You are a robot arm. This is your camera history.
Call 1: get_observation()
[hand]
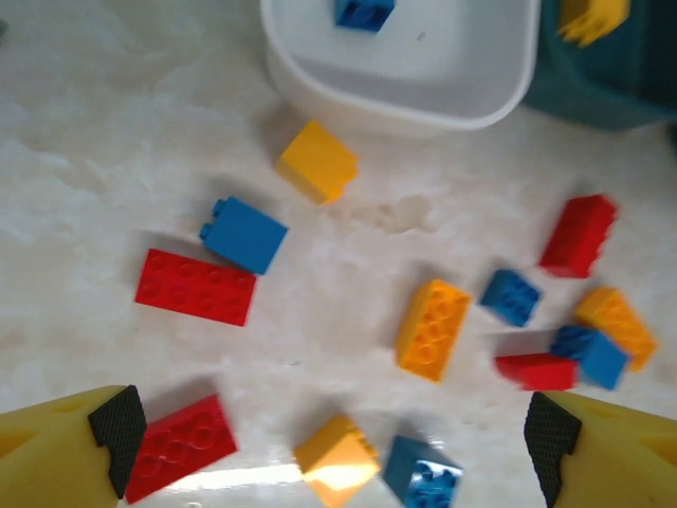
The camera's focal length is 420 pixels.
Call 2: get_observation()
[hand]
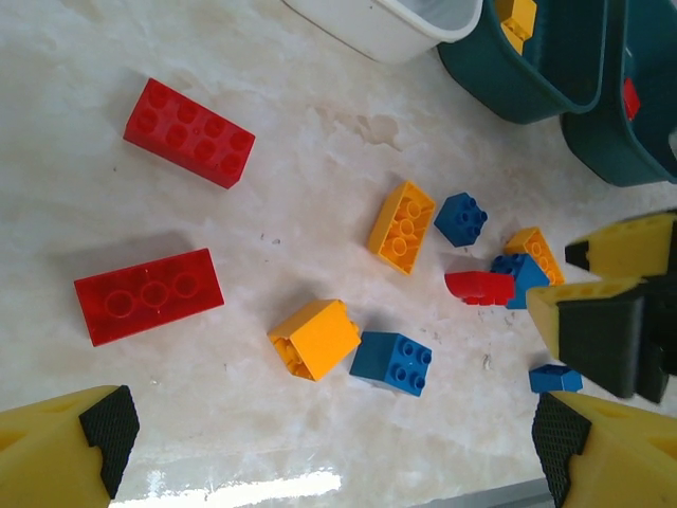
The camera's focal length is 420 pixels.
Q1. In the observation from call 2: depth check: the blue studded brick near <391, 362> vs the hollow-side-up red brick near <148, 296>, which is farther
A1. The blue studded brick.

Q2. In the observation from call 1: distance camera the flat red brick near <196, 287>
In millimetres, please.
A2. 238mm.

